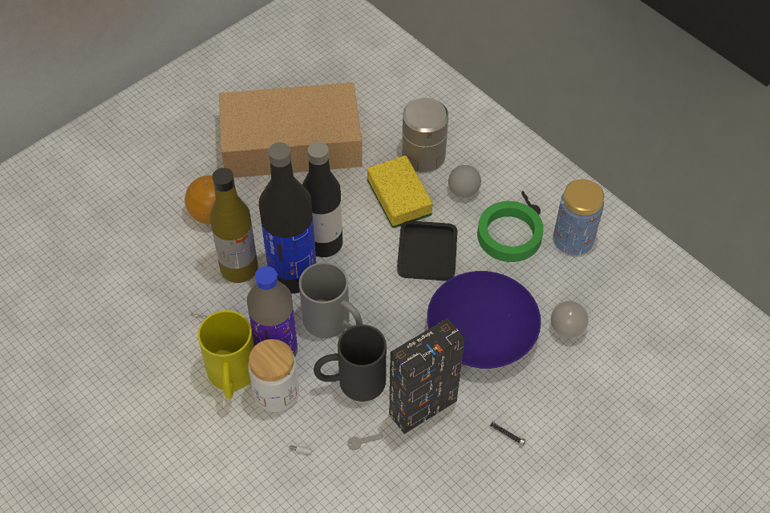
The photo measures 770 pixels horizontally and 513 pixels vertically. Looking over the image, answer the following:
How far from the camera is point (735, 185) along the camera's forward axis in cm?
277.6

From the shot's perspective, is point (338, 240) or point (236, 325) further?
point (338, 240)

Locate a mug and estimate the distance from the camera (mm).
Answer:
(226, 340), 1708 mm

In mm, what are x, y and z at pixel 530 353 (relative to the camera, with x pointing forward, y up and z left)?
(1726, -145, -219)

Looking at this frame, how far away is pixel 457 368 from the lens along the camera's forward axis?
5.214 ft

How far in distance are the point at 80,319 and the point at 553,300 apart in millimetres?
727

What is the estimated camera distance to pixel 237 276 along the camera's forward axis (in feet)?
5.835

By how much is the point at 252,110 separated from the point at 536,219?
50.3 centimetres

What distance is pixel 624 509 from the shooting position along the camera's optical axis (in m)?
1.587

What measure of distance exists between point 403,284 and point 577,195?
0.984 ft

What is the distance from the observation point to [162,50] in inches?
79.73

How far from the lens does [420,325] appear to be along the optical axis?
68.99 inches

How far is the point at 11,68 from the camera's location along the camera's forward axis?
1810 millimetres

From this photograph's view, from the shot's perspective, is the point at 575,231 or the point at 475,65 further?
the point at 475,65

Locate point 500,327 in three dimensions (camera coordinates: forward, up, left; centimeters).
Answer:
(174.7, -10.8, -17.5)

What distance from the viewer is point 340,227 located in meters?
1.787

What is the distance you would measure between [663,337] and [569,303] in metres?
0.159

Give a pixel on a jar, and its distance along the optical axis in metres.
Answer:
(578, 217), 1.742 metres

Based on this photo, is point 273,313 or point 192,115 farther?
point 192,115
